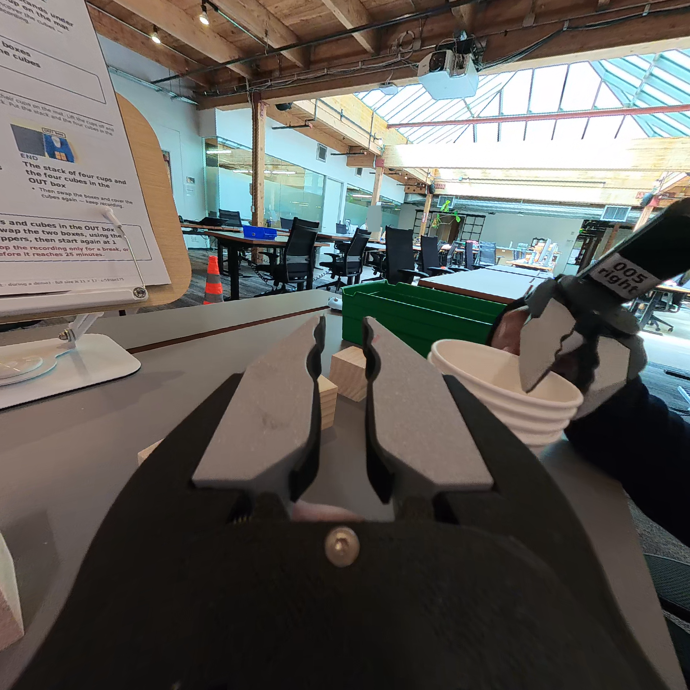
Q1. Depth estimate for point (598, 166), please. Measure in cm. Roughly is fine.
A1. approximately 487 centimeters

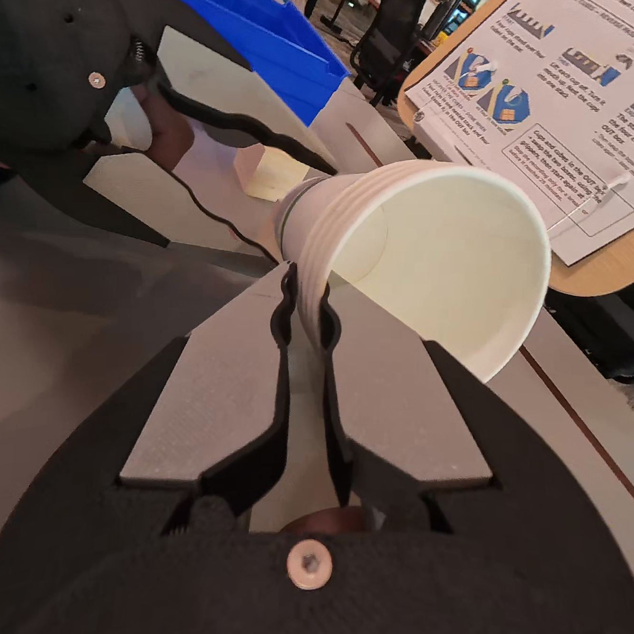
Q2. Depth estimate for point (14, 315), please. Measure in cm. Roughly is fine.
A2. approximately 19 centimeters

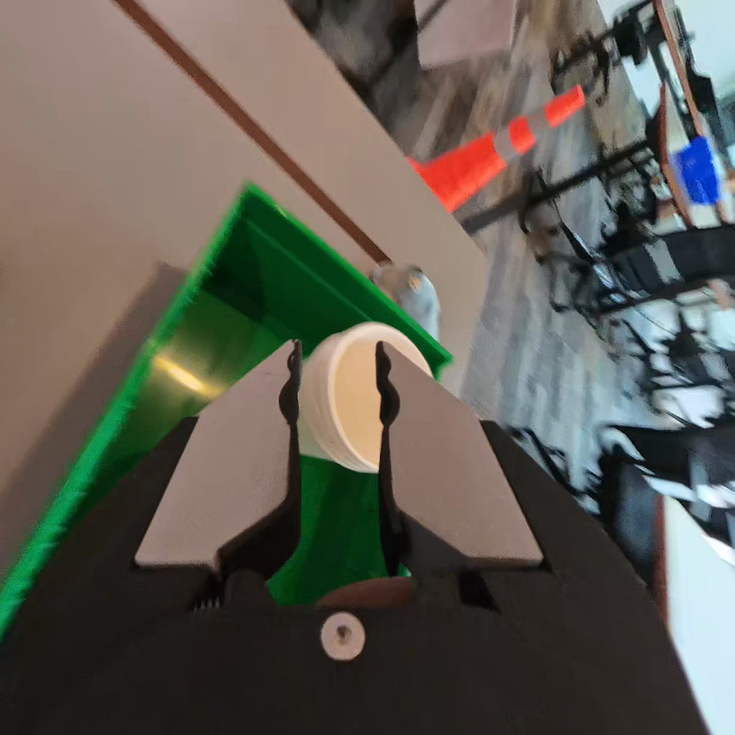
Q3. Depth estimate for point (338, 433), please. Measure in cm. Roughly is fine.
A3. approximately 19 centimeters

